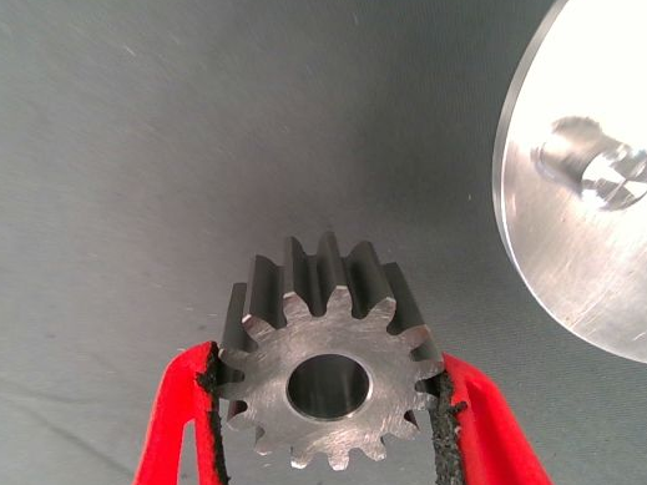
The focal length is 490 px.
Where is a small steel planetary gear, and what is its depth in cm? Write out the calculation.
Position in the image: (329, 350)
Edges: (225, 334), (437, 372)
Span in pixels = sqrt((437 - 225)^2 + (372 - 334)^2) = 215 px
Real span: about 3.9 cm
Distance = focal length * real span / span in pixels = 490 * 3.9 / 215 = 8.9 cm
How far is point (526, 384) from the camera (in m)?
0.162
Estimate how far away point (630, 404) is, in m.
0.163
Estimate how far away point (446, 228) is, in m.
0.139
